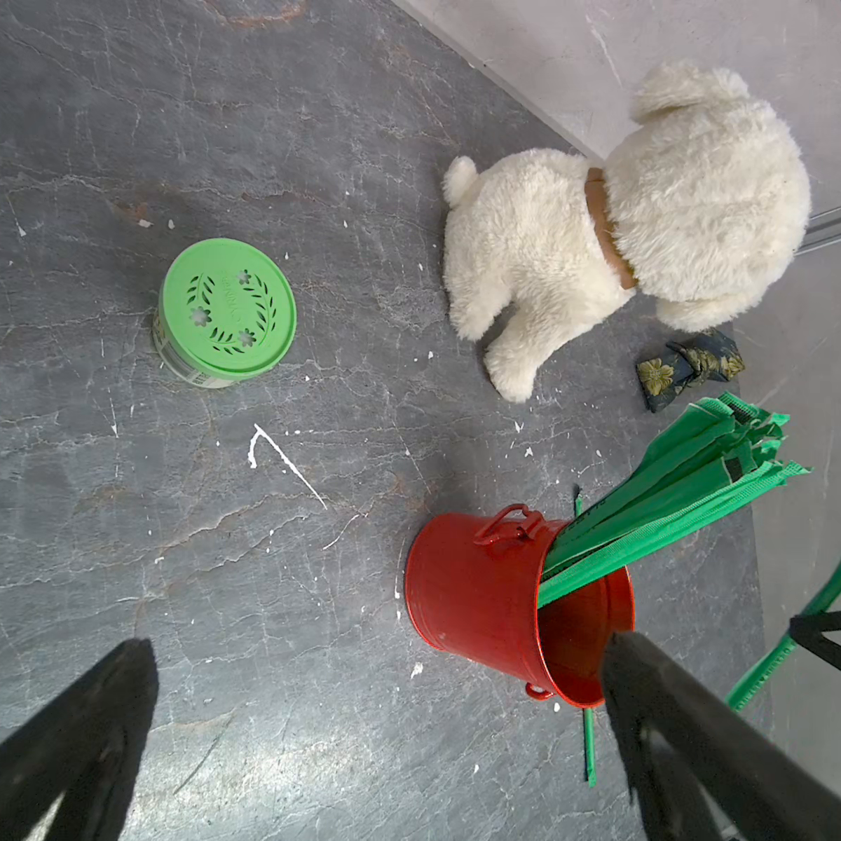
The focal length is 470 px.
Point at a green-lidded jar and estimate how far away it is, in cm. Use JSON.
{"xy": [226, 317], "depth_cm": 23.5}
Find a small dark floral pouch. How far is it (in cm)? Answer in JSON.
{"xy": [698, 360], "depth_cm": 57.2}
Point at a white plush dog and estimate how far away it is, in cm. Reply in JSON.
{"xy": [707, 179], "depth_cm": 27.0}
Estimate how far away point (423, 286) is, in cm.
38.1
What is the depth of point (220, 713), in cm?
25.4
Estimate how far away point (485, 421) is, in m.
0.399
